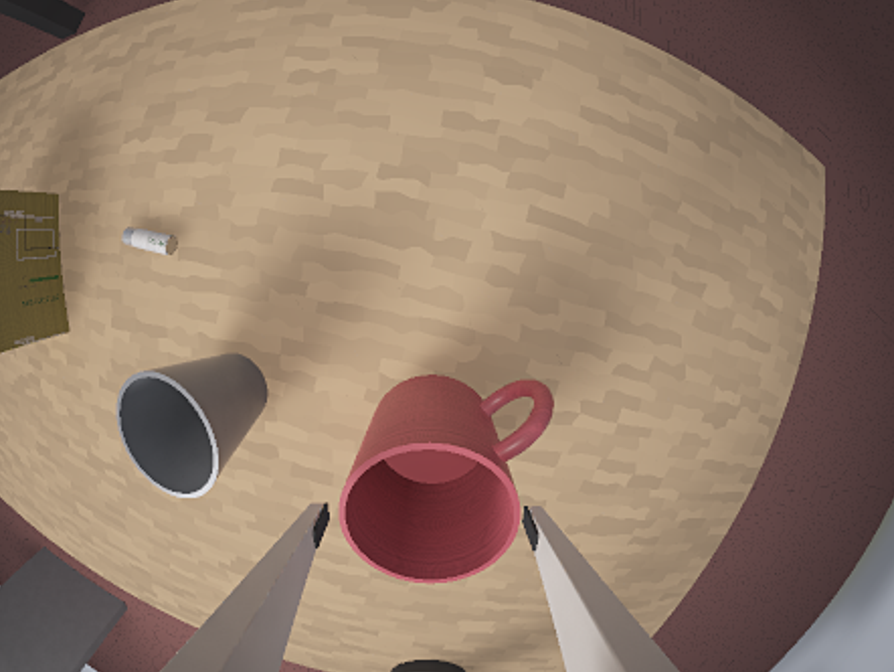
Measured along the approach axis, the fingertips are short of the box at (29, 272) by 0.069 m.
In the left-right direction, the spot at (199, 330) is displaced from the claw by 0.165 m left.
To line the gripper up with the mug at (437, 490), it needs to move 0.007 m right.
